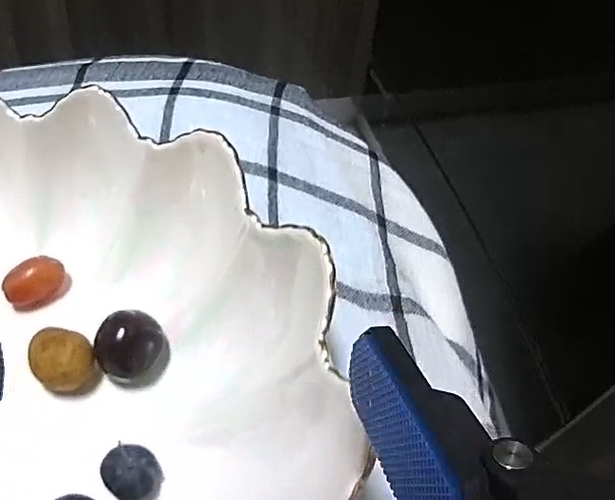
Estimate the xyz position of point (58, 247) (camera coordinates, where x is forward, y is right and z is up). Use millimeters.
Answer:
(246, -110, 0)

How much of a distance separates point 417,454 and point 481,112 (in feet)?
1.93

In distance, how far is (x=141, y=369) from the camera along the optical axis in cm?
21.5

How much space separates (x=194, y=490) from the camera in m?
0.20

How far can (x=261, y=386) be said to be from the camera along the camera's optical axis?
7.84 inches

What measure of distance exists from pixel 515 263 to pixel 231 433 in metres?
0.49

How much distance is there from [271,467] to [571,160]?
42.4 centimetres

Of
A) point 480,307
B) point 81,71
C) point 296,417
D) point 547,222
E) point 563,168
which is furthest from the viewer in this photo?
point 480,307

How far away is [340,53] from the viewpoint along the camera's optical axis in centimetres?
90.3

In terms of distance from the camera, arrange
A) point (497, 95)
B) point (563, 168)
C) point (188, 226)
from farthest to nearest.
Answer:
point (497, 95)
point (563, 168)
point (188, 226)

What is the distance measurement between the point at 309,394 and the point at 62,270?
0.410 feet

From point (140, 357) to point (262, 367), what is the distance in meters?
0.05

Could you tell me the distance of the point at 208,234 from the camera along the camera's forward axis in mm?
223

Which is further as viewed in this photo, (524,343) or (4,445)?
(524,343)

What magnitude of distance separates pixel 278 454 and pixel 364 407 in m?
0.08

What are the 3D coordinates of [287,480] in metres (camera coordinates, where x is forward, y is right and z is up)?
(0.174, -0.003, -0.072)

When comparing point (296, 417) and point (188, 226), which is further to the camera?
point (188, 226)

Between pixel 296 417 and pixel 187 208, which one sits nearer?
pixel 296 417

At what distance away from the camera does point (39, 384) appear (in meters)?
0.22

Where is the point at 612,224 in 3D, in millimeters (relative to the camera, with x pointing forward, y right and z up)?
(454, 263, 13)

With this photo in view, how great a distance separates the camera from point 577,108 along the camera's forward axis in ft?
1.53

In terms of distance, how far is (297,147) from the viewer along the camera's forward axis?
0.32 m

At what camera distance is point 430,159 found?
30.11 inches
